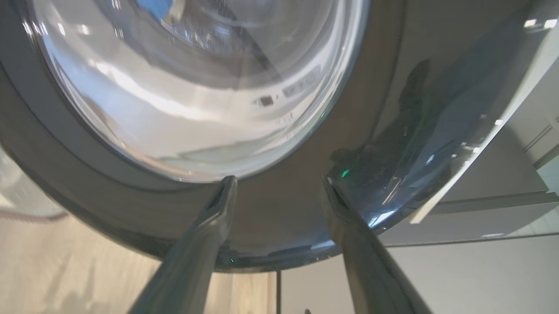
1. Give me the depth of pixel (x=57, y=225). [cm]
43.3
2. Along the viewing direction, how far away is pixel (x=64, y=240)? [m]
0.442
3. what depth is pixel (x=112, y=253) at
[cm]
54.2
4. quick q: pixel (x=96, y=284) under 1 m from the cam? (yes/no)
yes
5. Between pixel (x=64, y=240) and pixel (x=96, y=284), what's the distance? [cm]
13.7
